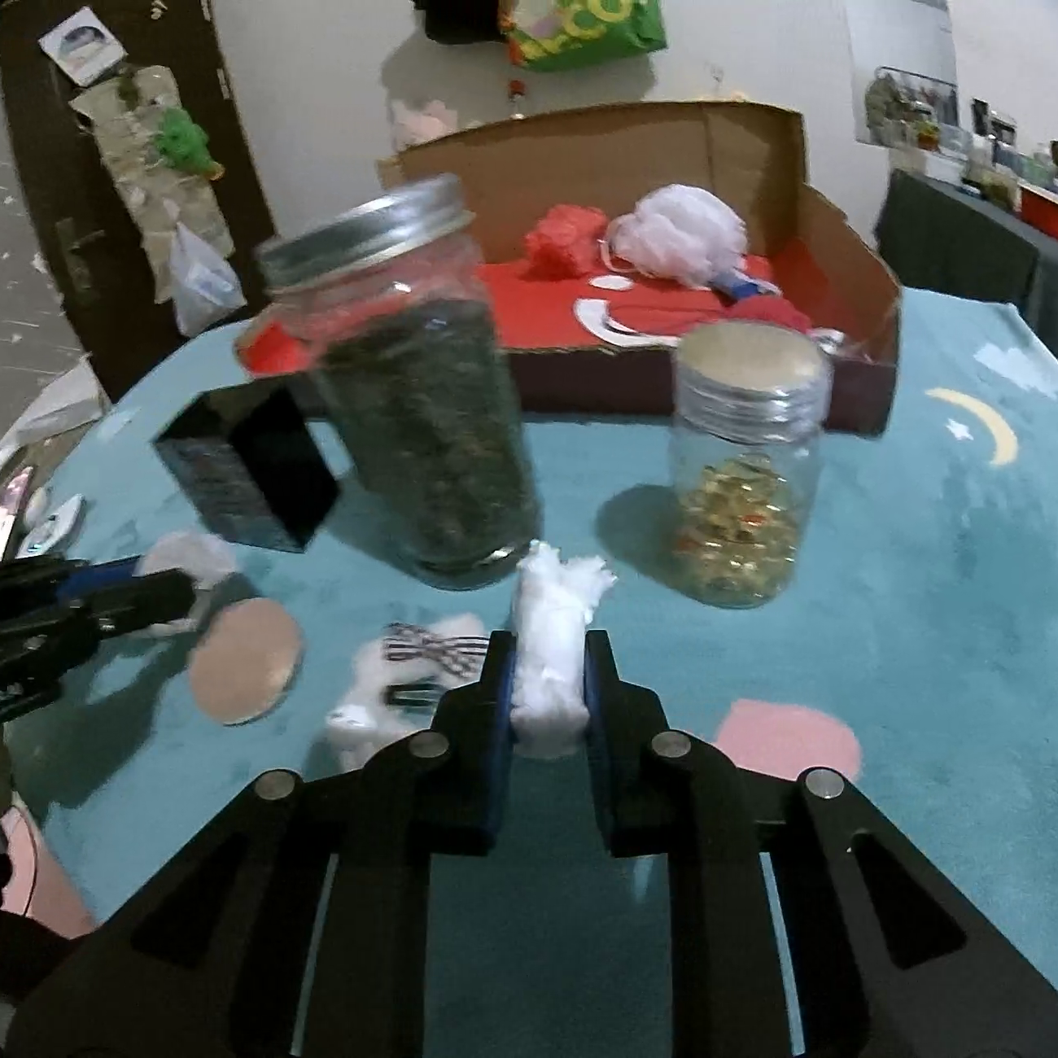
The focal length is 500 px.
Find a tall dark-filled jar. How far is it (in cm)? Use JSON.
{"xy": [387, 299], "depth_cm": 10.1}
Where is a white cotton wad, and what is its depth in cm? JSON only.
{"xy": [681, 233], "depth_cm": 29.4}
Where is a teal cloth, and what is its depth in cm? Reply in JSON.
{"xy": [957, 677], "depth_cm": 10.9}
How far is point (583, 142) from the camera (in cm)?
32.6
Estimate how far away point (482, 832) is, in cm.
6.3
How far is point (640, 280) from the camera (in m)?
0.34
